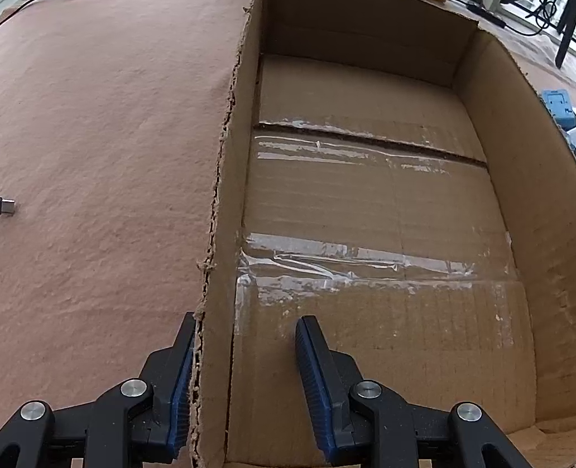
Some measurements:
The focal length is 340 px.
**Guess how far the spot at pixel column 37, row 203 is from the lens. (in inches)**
About 5.8 inches.

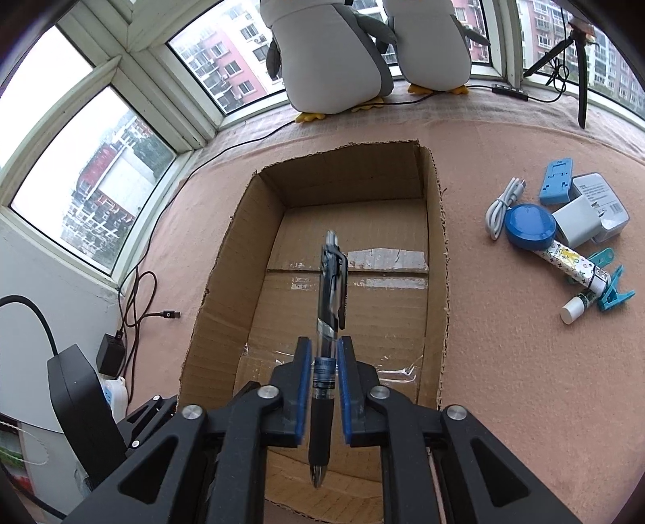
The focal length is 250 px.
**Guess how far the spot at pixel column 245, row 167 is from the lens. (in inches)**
About 14.7 inches.

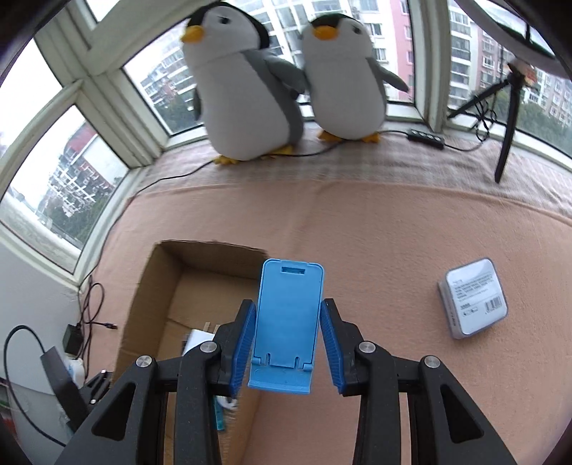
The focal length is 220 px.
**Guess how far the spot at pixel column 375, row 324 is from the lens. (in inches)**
About 7.7 inches.

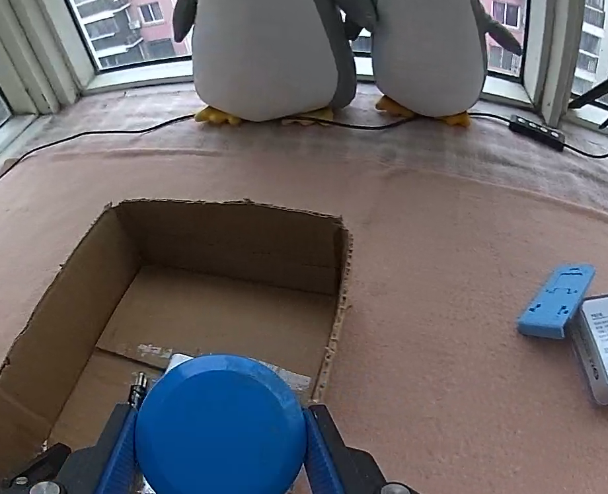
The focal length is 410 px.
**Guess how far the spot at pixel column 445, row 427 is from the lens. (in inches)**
About 8.2 inches.

